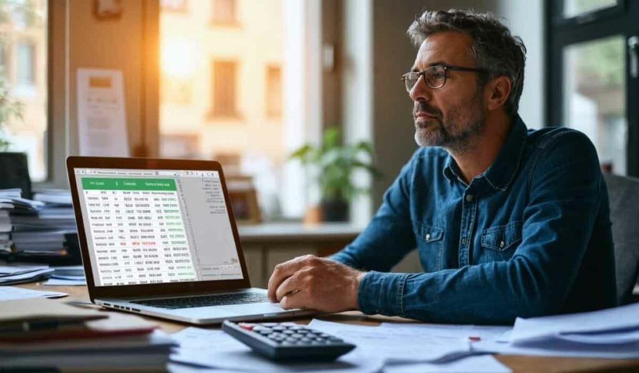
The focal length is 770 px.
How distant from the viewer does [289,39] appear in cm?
412

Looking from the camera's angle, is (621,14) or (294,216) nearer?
(621,14)

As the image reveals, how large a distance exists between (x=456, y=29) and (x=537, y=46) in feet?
6.55

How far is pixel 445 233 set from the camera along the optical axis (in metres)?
1.80

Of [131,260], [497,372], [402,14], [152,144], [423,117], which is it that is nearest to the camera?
[497,372]

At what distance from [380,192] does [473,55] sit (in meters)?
2.08

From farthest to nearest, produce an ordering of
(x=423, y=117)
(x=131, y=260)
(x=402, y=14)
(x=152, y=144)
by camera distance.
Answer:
1. (x=402, y=14)
2. (x=152, y=144)
3. (x=423, y=117)
4. (x=131, y=260)

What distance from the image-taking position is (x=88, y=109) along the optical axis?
2.65 metres

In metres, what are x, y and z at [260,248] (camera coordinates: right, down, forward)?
(-0.25, 0.27, 3.27)

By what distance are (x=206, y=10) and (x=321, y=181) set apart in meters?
1.04

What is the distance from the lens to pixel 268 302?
4.83 feet

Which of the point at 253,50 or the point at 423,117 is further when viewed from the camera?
the point at 253,50

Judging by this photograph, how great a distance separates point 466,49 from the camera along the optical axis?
5.82ft

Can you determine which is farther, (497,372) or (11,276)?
(11,276)

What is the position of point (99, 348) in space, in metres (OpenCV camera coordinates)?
(-0.25, 0.18, 0.87)

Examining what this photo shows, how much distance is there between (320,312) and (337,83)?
2.81 m

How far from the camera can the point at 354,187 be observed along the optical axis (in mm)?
3773

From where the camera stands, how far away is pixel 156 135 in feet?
9.63

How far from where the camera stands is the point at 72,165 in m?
1.55

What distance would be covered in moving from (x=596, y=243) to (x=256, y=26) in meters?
2.77

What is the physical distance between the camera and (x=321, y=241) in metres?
3.38

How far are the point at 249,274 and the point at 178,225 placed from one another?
1.62 metres

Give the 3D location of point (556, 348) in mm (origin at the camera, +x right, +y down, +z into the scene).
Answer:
(330, 226, 1069)
